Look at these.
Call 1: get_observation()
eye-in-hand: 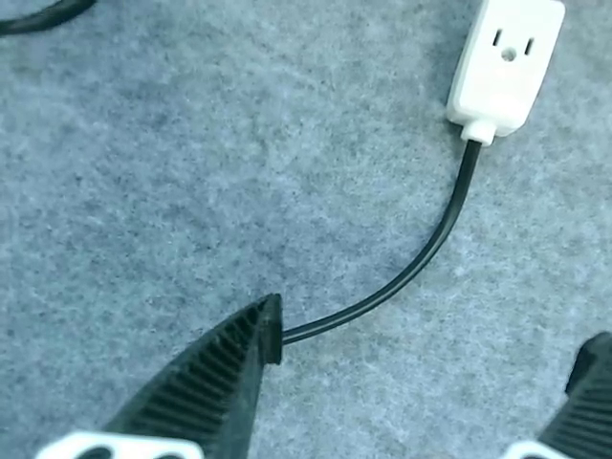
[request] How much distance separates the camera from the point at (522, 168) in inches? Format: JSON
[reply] {"estimate_in": 6.8}
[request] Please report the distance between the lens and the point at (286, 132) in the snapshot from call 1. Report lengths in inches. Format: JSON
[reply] {"estimate_in": 6.5}
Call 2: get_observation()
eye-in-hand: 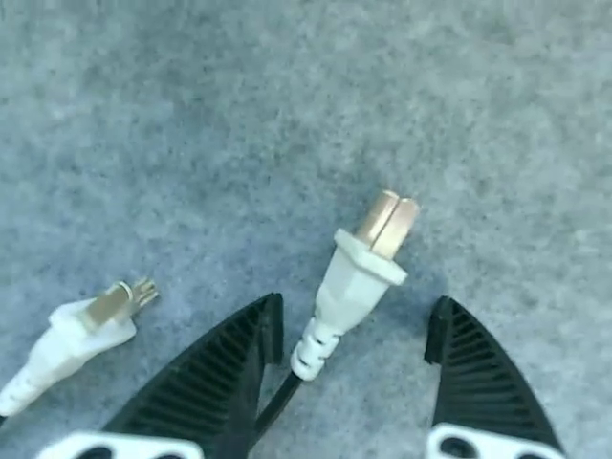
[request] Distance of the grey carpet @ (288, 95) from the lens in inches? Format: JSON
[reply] {"estimate_in": 5.4}
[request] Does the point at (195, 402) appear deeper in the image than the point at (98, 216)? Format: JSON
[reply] {"estimate": false}
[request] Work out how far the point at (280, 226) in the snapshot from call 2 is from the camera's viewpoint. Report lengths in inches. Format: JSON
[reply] {"estimate_in": 5.3}
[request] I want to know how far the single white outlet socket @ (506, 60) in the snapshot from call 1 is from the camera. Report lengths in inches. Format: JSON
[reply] {"estimate_in": 6.1}
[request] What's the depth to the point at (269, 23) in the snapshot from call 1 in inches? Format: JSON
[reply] {"estimate_in": 6.8}
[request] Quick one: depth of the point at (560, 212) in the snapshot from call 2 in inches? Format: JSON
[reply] {"estimate_in": 5.0}
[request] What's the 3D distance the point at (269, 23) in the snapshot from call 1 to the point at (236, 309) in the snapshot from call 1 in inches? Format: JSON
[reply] {"estimate_in": 4.5}
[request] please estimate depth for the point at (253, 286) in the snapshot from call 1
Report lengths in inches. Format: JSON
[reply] {"estimate_in": 6.1}
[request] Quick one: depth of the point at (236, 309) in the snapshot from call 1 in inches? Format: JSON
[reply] {"estimate_in": 6.0}
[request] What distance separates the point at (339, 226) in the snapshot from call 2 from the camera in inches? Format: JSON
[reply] {"estimate_in": 5.2}
